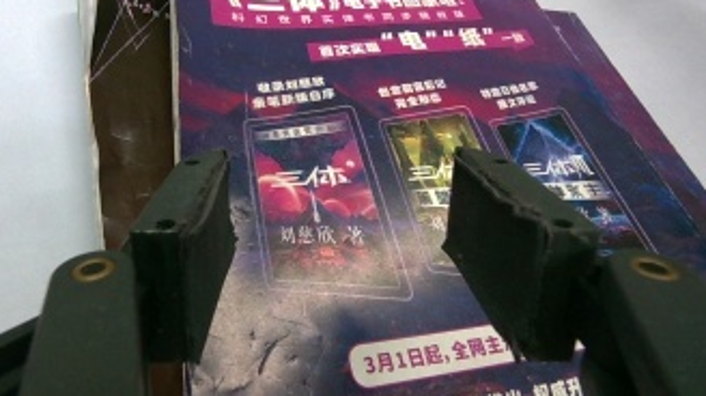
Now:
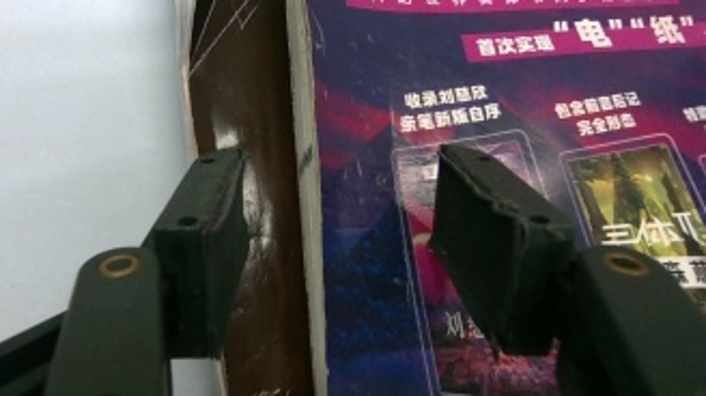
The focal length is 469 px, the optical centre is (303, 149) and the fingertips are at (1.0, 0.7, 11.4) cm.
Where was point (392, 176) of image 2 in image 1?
[243, 137]
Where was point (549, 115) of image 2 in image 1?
[373, 95]
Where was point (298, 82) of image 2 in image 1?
[173, 79]
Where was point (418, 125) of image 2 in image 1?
[267, 104]
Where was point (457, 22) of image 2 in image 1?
[303, 34]
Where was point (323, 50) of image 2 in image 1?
[190, 53]
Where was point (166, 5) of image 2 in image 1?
[77, 37]
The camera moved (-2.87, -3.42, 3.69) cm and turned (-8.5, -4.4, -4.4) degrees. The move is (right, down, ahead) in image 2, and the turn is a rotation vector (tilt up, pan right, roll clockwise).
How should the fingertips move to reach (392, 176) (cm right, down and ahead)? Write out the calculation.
In image 1: (243, 137)
Lens distortion: small
Corrected for the turn = (243, 137) rotated by (8.5, 4.4, 4.4) degrees = (283, 64)
Shift in y = 64 - 176 = -112 px
Pixels from centre = 64 - 149 = -85 px
Depth = (focal length · move down - pixels from centre · move ahead) / shift = (469 · (-3.42) - (-85) · 3.69) / (-112) = (-1603.98 - (-313.65)) / (-112) = -1290.33 / (-112) = 11.5 cm
Right of the camera = (x - centre x) · depth / focal length = (392 - 303) · 11.5 / 469 = 2.2 cm
Down from the camera = (y - centre y) · depth / focal length = (176 - 149) · 11.5 / 469 = 0.7 cm
From the fingertips = (right, down, depth) - fingertips = (2.2, 0.7, 11.5) - (1.0, 0.7, 11.4) = (1.2, 0.0, 0.1) cm
Between the fingers? yes
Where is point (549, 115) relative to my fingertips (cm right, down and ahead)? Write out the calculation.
In image 1: (373, 95)
Lens distortion: small
Corrected for the turn = (373, 95) rotated by (8.5, 4.4, 4.4) degrees = (420, 29)
Shift in x = 420 - 549 = -129 px
Pixels from centre = 420 - 303 = 117 px
Depth = (focal length · move right - pixels from centre · move ahead) / shift = (469 · (-2.87) - 117 · 3.69) / (-129) = (-1346.03 - 431.73) / (-129) = -1777.76 / (-129) = 13.8 cm
Right of the camera = (x - centre x) · depth / focal length = (549 - 303) · 13.8 / 469 = 7.2 cm
Down from the camera = (y - centre y) · depth / focal length = (115 - 149) · 13.8 / 469 = -1.0 cm
From the fingertips = (right, down, depth) - fingertips = (7.2, -1.0, 13.8) - (1.0, 0.7, 11.4) = (6.2, -1.7, 2.4) cm
Between the fingers? no
